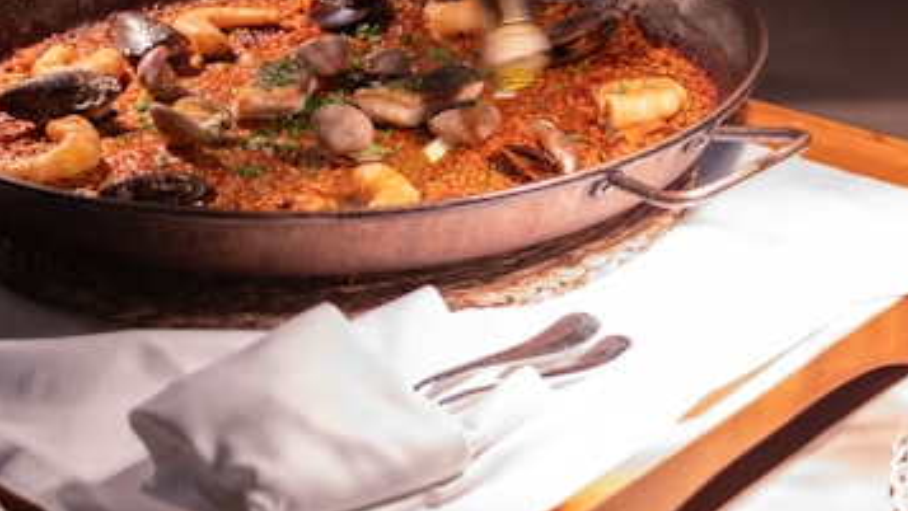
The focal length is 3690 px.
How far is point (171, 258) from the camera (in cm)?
174.7
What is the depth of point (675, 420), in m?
1.696
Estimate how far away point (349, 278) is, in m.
1.777
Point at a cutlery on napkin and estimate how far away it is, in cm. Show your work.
Location: (342, 415)
Endpoints: (153, 456), (616, 354)
Apparent size = sqrt((616 - 153)**2 + (456 - 354)**2) = 474 px
Actual size ~ 20.8 cm
Depth = focal length * actual size / apparent size = 3690 * 20.8 / 474 = 161.9 cm
